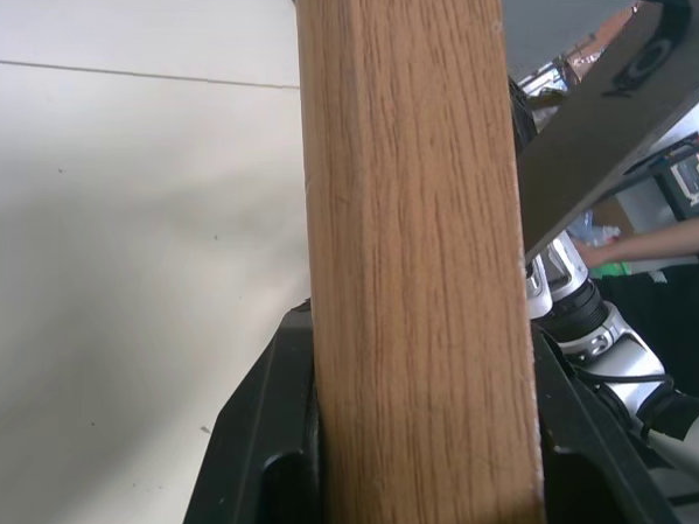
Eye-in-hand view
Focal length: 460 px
Please give distance of the spot at pixel (321, 179) from the spot at pixel (246, 386).
(A) 1.6 cm (B) 0.8 cm (C) 3.4 cm
(C)

Please give distance of the spot at pixel (419, 498) from the spot at pixel (433, 354).
1.8 cm

Please give distance of the spot at pixel (658, 460) from the spot at pixel (353, 505).
(A) 38.5 cm (B) 59.7 cm (C) 16.1 cm (D) 24.9 cm
(A)

